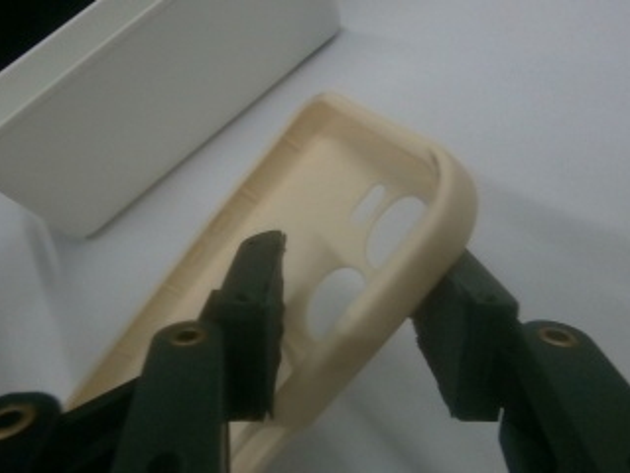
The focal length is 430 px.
**Question:** Depth to point (x=345, y=44), please.
**Answer:** approx. 321 mm

**Question:** Where along the depth axis is point (x=566, y=91), counting from the camera?
**Answer:** approx. 218 mm

**Question:** Which one is closer to the lens, point (x=414, y=263) or point (x=341, y=66), in this image?
**Answer:** point (x=414, y=263)

**Question:** Work out how far point (x=552, y=318) is from the camera's viewpoint.
**Answer:** approx. 160 mm

**Question:** How far would I have to move to get from point (x=629, y=308) to point (x=414, y=263) in a straight line?
**Answer:** approx. 120 mm

